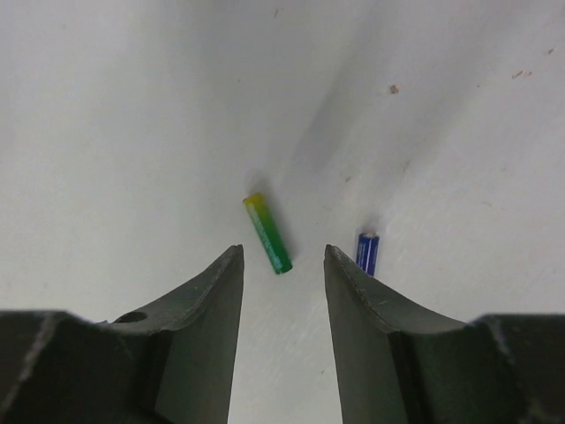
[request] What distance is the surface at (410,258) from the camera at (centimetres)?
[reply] 18.6
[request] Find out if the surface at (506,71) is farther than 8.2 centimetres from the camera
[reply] yes
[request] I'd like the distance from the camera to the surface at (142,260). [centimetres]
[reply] 19.3
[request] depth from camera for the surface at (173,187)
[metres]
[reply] 0.183
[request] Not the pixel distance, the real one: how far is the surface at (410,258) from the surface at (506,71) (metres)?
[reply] 0.103
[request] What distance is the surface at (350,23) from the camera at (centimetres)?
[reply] 16.4
